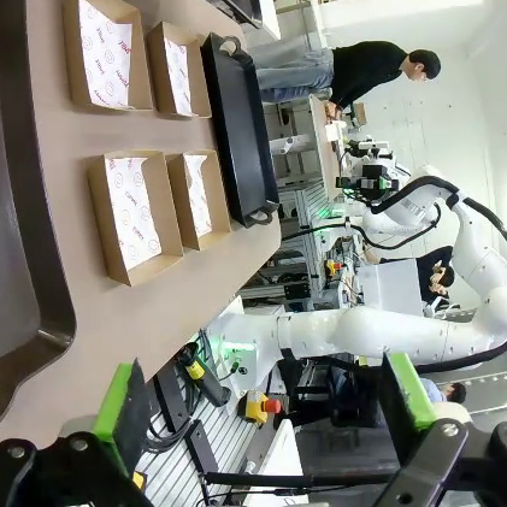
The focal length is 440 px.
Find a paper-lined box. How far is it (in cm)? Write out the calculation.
Position in the image: (129, 184)
Edges: (123, 151), (148, 279)
Apparent span = sqrt((148 - 123)**2 + (279 - 151)**2) = 130 px
Actual span ~ 15.6 cm
Depth = focal length * actual span / apparent span = 440 * 15.6 / 130 = 52.8 cm
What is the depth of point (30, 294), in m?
0.331
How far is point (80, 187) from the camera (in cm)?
42.2
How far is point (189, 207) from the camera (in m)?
0.597
